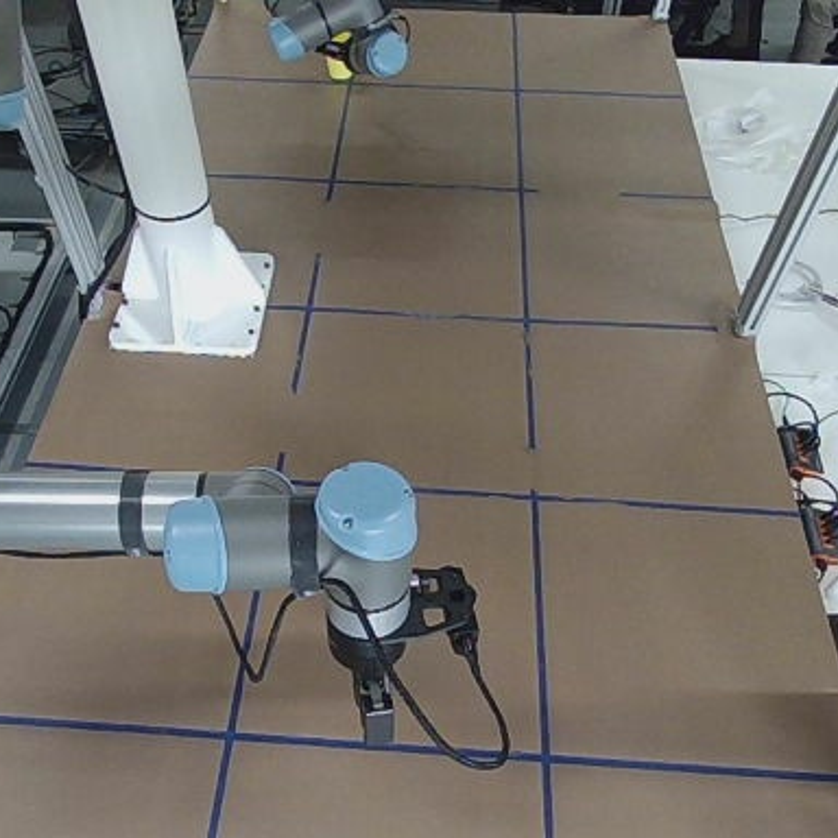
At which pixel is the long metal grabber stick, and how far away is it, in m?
(806, 282), 1.689 m
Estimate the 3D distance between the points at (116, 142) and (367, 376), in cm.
52.0
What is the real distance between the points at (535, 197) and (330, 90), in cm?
62.3
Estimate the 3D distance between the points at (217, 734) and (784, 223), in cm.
114.0
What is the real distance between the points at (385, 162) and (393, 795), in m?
1.361
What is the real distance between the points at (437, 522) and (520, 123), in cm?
114.5
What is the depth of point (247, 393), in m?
1.360
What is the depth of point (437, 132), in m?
1.831
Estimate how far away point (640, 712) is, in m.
1.041
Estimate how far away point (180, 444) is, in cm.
129.7
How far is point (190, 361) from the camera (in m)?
1.403
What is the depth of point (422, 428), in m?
1.317
